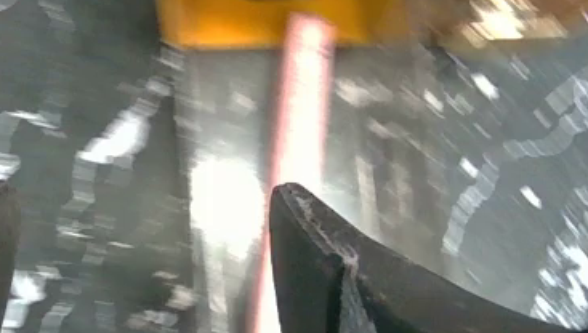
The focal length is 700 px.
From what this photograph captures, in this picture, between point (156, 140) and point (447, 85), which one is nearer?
point (156, 140)

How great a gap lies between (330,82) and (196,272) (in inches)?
3.80

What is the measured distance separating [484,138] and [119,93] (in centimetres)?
15.2

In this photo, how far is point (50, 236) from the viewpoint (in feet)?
0.886

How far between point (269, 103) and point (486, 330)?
22.3 centimetres

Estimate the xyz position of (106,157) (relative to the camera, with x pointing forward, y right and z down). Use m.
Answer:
(0.278, -0.077, -0.003)

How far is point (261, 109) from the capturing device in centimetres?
29.1

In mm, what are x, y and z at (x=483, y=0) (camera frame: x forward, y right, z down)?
(248, 63, -57)

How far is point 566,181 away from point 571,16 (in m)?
0.074

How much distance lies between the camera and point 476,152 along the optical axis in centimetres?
30.1

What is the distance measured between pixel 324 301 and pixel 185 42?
8.15 inches

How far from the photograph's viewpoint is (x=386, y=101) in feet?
0.981

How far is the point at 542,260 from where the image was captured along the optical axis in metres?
0.299

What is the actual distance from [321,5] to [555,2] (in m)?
0.088

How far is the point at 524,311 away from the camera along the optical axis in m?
0.294

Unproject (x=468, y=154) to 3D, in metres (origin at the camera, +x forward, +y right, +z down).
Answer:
(0.301, 0.070, -0.006)

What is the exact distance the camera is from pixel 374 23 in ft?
0.972

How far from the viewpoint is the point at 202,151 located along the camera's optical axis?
285 millimetres

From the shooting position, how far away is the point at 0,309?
12.9cm
